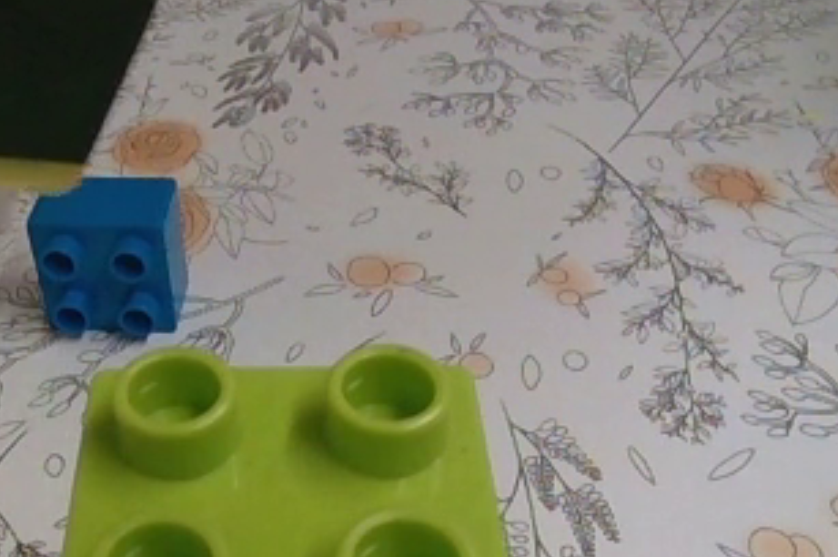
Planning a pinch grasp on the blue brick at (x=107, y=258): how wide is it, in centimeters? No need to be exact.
approx. 3 centimeters
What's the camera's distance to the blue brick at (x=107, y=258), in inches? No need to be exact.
approx. 9 inches
